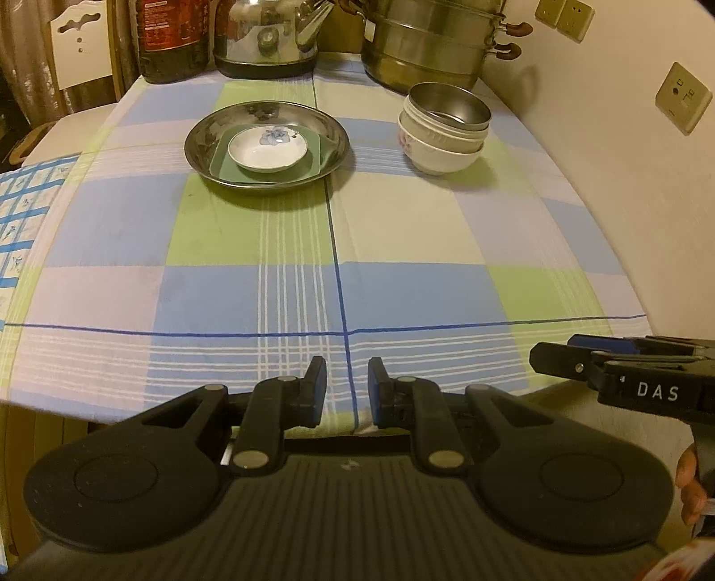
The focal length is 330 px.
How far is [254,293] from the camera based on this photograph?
0.302 m

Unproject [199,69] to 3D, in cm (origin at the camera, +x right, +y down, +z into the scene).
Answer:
(-31.1, -44.3, 53.6)

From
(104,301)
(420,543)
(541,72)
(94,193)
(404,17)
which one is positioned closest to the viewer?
(420,543)

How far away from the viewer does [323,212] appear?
37.2cm

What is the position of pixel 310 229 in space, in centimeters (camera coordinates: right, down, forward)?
(-4.1, -5.9, 35.6)

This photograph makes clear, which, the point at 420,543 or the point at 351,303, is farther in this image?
the point at 351,303

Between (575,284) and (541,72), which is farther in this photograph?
(541,72)

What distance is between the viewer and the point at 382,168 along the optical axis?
0.431m

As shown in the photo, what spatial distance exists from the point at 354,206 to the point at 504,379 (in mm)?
250

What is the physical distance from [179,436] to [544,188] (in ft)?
1.950

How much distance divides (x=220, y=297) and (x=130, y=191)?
0.693 feet

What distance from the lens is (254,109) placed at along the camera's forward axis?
43.5 cm

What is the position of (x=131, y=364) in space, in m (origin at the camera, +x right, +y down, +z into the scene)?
(-0.192, 0.071, 0.242)

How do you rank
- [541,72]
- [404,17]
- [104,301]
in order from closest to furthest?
[104,301] < [404,17] < [541,72]

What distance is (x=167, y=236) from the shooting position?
32.0 centimetres

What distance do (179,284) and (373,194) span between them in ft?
0.811

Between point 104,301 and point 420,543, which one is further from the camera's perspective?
point 104,301

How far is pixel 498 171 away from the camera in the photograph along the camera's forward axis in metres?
0.480

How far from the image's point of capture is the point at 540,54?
1.689ft

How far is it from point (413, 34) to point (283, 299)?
1.684 ft

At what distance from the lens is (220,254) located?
320 millimetres

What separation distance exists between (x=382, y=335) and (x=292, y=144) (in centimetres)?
28.5

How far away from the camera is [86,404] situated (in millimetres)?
211
